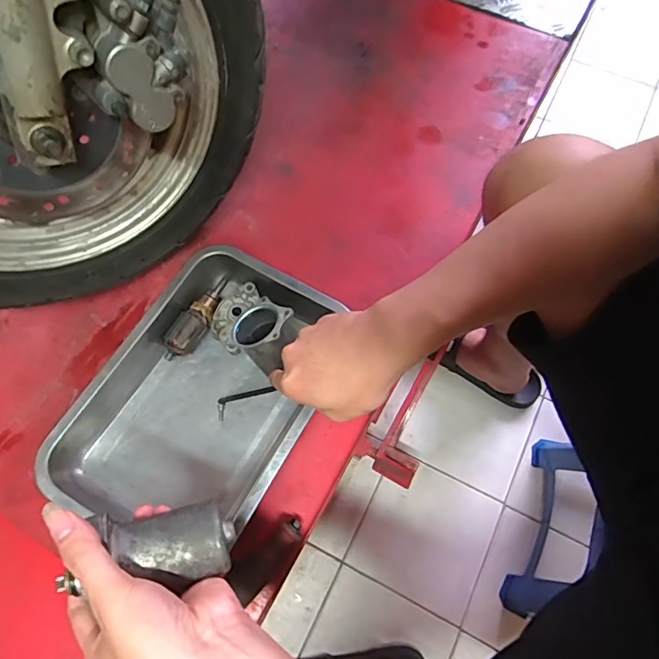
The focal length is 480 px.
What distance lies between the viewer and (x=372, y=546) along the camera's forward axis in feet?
2.531

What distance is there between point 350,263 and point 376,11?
427 millimetres

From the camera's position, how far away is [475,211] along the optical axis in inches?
23.20

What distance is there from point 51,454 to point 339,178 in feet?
1.483

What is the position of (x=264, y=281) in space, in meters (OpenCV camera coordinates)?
(-0.073, -0.054, 0.543)

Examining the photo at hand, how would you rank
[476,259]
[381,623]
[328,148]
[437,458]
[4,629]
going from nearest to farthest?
[476,259] → [4,629] → [328,148] → [381,623] → [437,458]

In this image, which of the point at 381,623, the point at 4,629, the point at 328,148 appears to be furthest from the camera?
the point at 381,623

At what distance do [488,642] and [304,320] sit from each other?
0.574 m

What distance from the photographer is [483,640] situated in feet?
2.379

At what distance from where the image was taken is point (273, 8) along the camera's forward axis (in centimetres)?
71.7

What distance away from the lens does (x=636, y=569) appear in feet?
1.222

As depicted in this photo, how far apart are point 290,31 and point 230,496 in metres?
0.654

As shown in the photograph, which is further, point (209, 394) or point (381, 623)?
point (381, 623)

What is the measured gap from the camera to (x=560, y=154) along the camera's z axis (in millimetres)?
417

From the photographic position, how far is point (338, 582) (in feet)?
2.475

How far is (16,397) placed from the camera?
0.536 meters

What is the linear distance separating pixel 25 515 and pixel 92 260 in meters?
0.268

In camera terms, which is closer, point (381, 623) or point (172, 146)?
point (172, 146)

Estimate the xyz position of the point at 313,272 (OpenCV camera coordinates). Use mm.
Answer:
(-19, -69, 587)

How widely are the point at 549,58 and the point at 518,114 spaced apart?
0.107m

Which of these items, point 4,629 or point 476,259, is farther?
point 4,629

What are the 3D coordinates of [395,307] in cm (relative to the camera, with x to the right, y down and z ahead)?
(5.0, -1.6, 36.5)

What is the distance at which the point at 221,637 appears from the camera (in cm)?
27.5
